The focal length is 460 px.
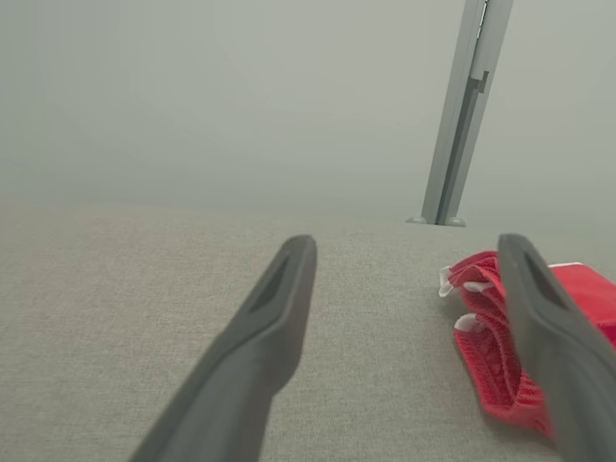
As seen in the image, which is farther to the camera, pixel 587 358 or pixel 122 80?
pixel 122 80

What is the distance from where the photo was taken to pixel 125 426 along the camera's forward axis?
0.249 m

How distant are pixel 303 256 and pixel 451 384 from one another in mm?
214

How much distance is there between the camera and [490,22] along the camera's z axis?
2.125 ft

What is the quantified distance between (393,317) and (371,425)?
0.309ft

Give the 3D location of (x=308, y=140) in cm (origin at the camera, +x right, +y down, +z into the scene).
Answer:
(0.3, -14.2, 74.0)

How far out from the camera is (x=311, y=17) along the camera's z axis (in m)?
0.653

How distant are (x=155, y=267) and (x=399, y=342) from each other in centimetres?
19.2

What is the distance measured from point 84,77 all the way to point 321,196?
0.371 metres

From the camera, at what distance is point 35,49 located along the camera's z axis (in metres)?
0.687

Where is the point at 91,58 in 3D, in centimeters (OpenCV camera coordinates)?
(-28.9, -23.6, 69.0)

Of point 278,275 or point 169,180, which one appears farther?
point 169,180

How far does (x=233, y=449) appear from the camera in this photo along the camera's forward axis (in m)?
0.065

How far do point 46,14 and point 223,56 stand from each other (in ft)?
0.731

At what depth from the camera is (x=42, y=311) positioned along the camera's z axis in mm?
325

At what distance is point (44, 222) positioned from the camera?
438 millimetres

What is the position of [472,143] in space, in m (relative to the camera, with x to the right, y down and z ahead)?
(0.276, -0.149, 0.740)

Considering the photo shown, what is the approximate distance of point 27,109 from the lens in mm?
727

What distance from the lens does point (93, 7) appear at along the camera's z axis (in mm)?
658

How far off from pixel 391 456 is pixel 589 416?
19.6cm

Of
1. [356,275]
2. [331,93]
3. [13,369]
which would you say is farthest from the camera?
[331,93]

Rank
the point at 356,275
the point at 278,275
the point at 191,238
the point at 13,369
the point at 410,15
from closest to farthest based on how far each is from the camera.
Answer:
1. the point at 278,275
2. the point at 13,369
3. the point at 356,275
4. the point at 191,238
5. the point at 410,15

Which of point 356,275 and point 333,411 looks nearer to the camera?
point 333,411
